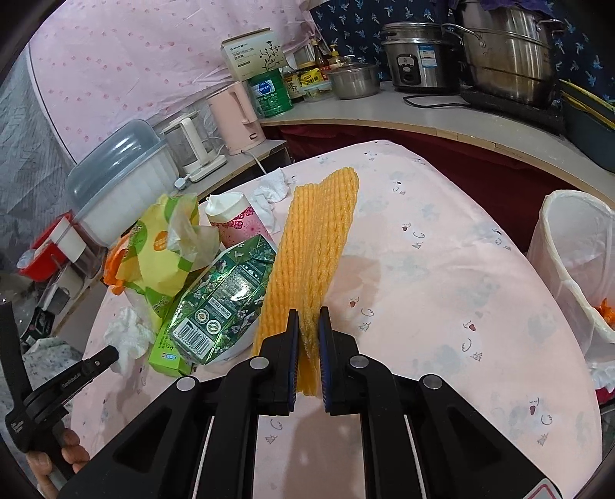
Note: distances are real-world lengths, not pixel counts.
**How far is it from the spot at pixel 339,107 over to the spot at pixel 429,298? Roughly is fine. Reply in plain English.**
roughly 0.64 metres

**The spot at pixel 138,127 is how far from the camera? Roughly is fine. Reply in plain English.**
It's about 0.54 metres away.

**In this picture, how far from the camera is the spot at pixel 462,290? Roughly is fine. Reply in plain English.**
About 0.17 metres.

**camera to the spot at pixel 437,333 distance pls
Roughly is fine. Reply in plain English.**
Around 0.15 metres.

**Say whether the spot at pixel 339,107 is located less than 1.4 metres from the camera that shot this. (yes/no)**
Yes

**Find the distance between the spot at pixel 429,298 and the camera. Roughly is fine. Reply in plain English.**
Around 0.18 metres.

